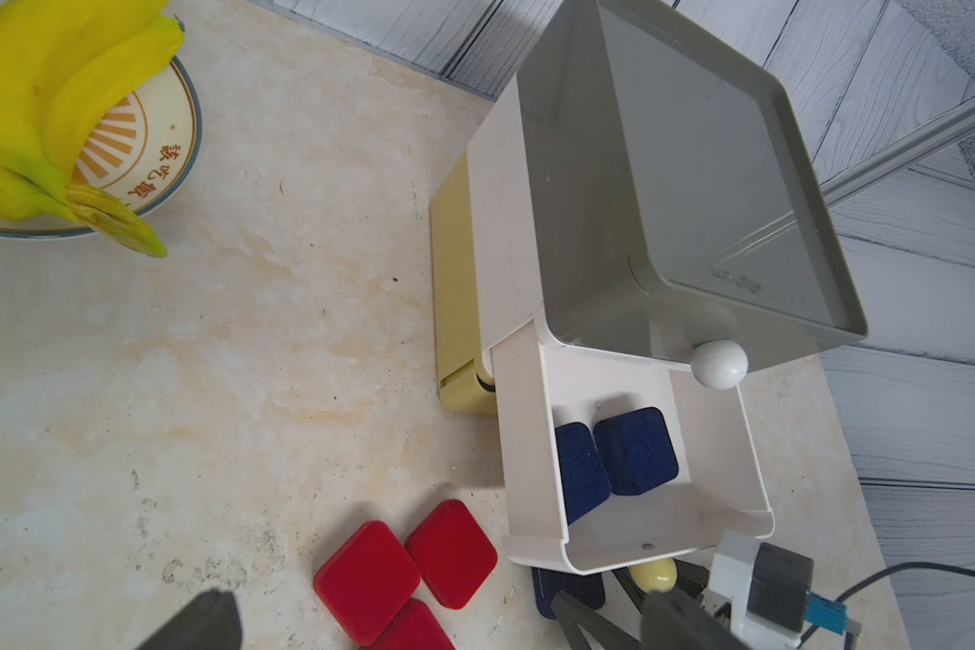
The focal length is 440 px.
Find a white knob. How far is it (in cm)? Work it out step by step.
Pixel: (719, 359)
Edges: (719, 340), (719, 389)
Size in pixels = 389 − 340 = 49 px
Actual size ≈ 2.7 cm
Depth = focal length × actual size / size in pixels = 440 × 2.7 / 49 = 24.2 cm
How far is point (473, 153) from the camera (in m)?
0.362
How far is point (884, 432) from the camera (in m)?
0.653
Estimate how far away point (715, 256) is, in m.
0.232
